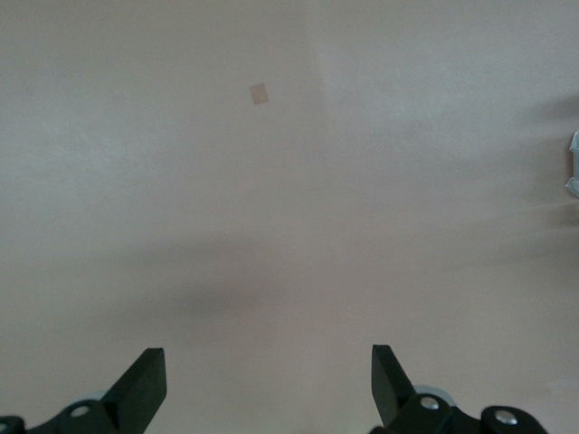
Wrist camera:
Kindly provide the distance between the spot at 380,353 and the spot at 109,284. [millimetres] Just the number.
589
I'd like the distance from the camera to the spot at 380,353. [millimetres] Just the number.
146
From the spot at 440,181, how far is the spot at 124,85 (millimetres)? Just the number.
530
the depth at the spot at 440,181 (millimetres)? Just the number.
564
